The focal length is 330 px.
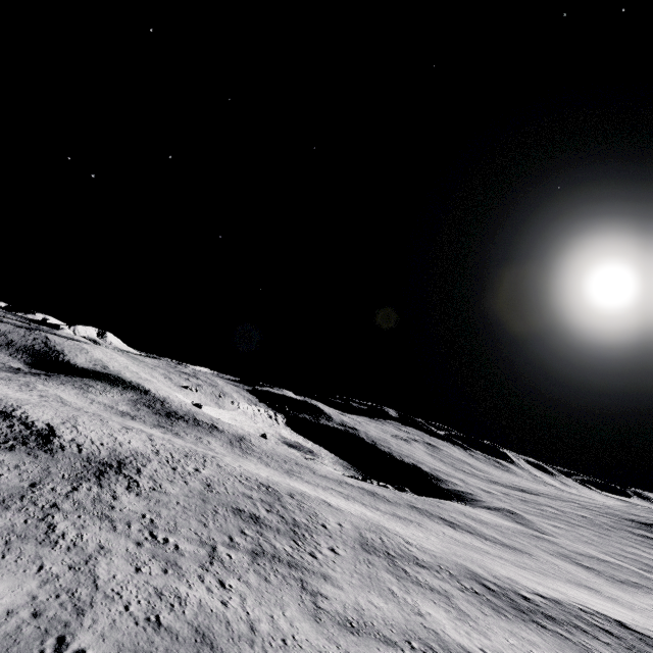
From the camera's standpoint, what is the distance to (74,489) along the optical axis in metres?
26.5

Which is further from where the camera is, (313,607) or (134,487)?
(134,487)

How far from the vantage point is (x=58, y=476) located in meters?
27.7

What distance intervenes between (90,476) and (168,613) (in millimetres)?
19377

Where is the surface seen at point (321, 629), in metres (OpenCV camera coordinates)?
(-0.25, 16.79, 18.12)

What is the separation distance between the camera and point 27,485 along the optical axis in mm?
24797

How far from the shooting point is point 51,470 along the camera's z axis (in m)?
28.4

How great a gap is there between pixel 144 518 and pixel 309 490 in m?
33.7

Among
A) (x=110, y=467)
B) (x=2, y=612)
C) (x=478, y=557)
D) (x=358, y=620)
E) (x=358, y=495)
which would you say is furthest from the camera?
(x=358, y=495)

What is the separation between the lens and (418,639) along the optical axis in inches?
786

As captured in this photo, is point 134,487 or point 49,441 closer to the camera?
point 134,487

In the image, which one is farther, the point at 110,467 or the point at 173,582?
the point at 110,467

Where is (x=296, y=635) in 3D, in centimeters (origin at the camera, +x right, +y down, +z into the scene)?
(-156, 1603, 1695)

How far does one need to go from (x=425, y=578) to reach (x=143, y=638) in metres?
25.5

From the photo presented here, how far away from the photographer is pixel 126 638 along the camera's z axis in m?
13.6

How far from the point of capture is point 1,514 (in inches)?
796

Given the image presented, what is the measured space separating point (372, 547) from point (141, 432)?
1510 inches

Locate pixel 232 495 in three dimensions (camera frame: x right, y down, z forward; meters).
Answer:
(-10.35, 18.52, 35.81)

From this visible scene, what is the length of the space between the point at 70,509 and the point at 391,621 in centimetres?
2327

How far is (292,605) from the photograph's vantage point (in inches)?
774

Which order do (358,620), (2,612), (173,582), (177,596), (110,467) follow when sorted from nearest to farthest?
(2,612) → (177,596) → (173,582) → (358,620) → (110,467)

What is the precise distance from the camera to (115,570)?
1814 centimetres

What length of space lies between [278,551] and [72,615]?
607 inches
